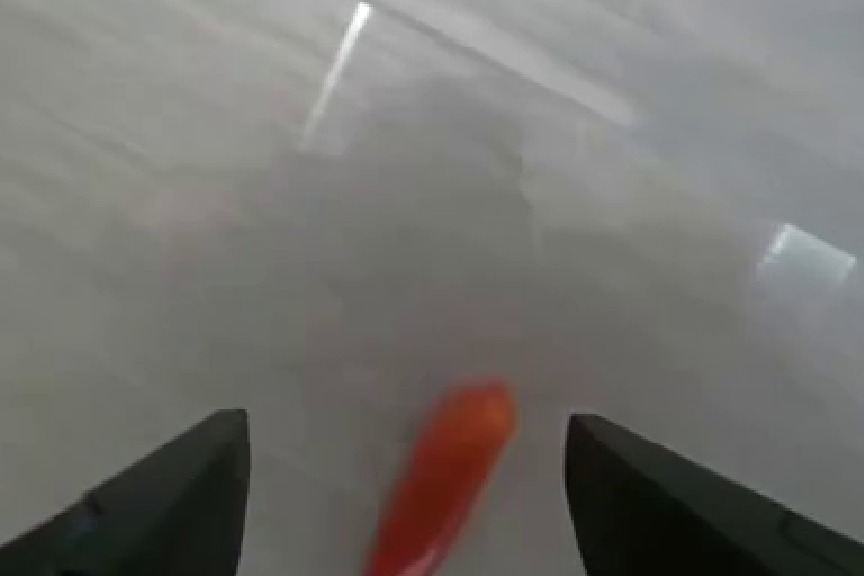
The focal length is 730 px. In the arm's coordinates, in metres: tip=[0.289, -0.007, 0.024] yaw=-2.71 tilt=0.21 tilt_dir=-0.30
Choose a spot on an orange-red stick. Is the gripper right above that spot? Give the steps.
Orange-red stick: pixel (430, 500)
Where the gripper would land: (423, 378)
Error right in the image ≈ 0.002 m
Error up in the image ≈ -0.021 m
Image right, in the arm's axes = (cos(yaw), sin(yaw)) = (cos(-2.71), sin(-2.71)) = (-0.908, -0.418)
Image up, in the arm's axes = (-sin(yaw), cos(yaw)) = (0.418, -0.908)
Move = error right × image right + error up × image up = 0.002 × (-0.908, -0.418) + (-0.021) × (0.418, -0.908) = (-0.011, 0.018) m
Goal = tip + move = (0.289, -0.007) + (-0.011, 0.018) = (0.278, 0.011) m
Length of the move = √((-0.011)² + 0.018²) = 0.021 m
Lined up (within 0.02 m)? 0.021 ≥ 0.02, so no
